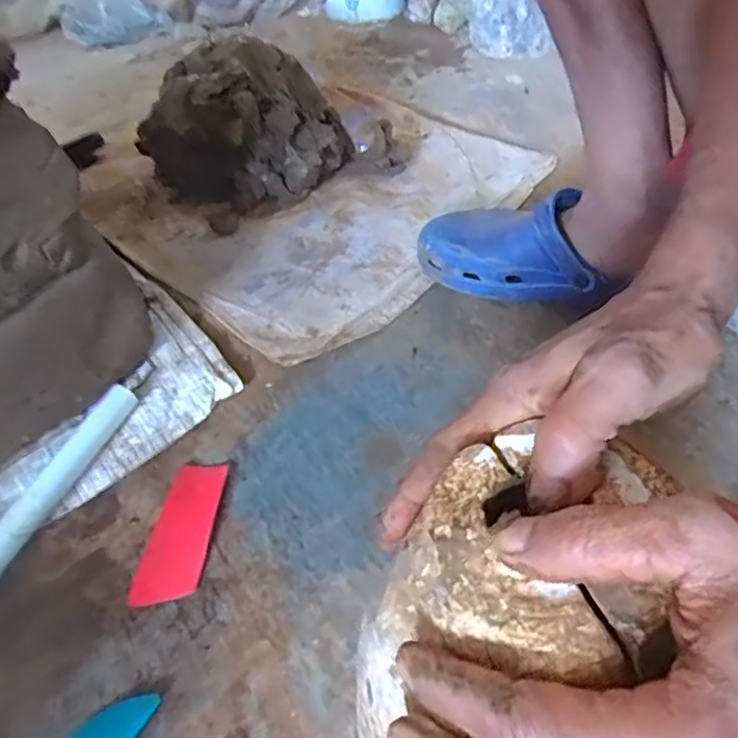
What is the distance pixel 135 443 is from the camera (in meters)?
0.532

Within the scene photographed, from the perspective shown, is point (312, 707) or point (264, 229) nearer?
point (312, 707)

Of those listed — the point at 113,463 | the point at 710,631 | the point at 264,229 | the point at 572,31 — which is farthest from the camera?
the point at 264,229

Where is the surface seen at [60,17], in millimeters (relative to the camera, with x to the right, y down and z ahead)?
(-629, -722, 1194)

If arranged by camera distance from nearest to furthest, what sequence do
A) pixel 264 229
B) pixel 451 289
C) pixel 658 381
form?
pixel 658 381 < pixel 451 289 < pixel 264 229

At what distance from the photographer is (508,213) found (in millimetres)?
586

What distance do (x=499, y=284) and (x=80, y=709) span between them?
0.460 metres

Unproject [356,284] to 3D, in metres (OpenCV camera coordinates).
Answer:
(-0.013, -0.092, 0.635)

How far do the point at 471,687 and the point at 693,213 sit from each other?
214mm

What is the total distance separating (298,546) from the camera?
1.529ft

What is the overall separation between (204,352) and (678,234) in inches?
17.55

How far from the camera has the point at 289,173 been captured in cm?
69.1

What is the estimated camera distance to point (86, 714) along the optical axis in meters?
0.410

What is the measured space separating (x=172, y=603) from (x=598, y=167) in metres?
0.478

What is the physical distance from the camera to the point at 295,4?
1191 millimetres

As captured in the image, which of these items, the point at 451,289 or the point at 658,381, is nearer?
the point at 658,381

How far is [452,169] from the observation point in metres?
0.750

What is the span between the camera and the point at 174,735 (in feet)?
1.299

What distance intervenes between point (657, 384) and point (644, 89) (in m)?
0.351

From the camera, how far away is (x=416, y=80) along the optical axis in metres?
0.946

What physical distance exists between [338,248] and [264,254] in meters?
0.086

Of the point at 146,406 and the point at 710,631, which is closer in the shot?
the point at 710,631

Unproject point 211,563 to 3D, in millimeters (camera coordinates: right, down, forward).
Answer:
(-114, 141, 465)
